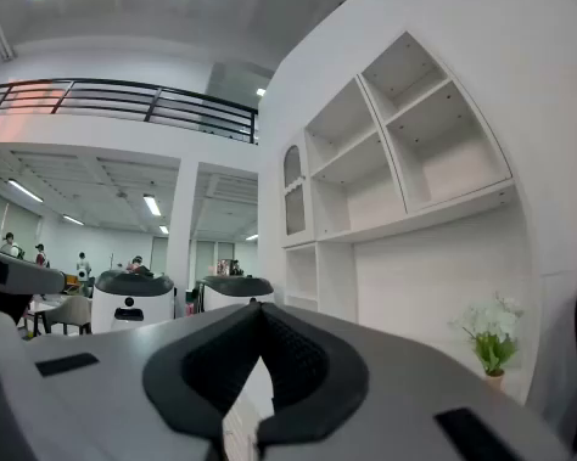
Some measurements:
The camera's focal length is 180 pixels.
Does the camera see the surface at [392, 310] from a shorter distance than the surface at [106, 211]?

Yes.

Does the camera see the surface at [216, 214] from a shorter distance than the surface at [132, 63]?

No.

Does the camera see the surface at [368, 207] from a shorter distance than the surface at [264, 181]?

Yes.

